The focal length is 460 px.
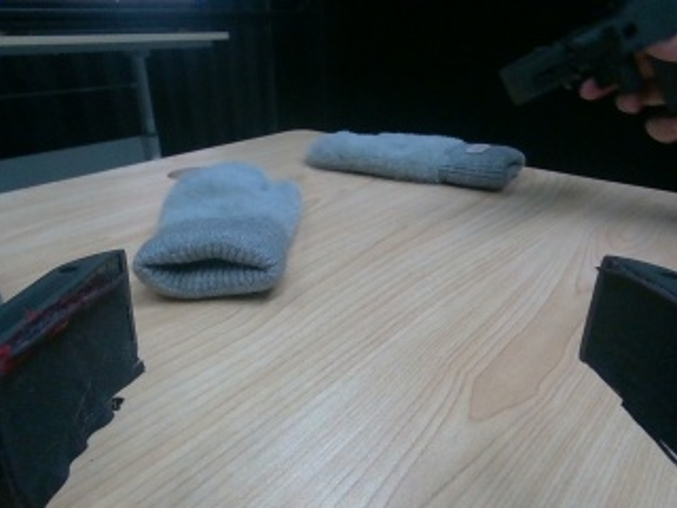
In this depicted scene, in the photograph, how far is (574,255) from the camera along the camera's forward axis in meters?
0.311

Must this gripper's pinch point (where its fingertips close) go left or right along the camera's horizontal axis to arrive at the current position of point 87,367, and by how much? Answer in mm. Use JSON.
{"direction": "left", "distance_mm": 44}

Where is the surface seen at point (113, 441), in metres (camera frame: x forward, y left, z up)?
(0.165, 0.083, -0.069)

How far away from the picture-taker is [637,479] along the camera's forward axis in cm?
15.6

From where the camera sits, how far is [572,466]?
16.0 centimetres

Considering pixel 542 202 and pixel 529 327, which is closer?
pixel 529 327

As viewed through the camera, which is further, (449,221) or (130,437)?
(449,221)

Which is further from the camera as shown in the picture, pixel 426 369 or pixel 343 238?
pixel 343 238

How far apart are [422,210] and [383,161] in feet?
0.310

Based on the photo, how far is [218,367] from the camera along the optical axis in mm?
204

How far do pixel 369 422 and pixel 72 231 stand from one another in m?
0.290

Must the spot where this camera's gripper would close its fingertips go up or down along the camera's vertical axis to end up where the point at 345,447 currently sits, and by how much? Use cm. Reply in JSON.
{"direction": "down", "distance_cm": 6.2}

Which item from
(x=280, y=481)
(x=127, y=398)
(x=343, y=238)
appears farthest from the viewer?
(x=343, y=238)

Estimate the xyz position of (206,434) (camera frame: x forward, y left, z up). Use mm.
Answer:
(169, 50, -68)

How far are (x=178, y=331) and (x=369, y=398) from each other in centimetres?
10.4

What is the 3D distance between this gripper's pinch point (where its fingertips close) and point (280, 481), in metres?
0.082

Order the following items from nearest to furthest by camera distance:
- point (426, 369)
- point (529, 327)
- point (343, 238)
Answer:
point (426, 369), point (529, 327), point (343, 238)

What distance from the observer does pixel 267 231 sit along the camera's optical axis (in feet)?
0.892

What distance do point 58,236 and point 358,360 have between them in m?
0.265

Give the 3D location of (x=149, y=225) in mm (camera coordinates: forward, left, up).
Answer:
(360, 151, 23)

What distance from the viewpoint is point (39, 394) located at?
59mm

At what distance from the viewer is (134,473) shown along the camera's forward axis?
0.153 metres

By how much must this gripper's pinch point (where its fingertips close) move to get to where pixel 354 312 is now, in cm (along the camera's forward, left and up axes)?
(13.4, -0.4, -2.4)

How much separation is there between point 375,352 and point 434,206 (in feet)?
0.686

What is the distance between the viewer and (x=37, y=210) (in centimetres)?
39.1

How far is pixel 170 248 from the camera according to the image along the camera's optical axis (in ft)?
0.794

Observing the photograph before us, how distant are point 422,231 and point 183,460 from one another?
0.240 metres
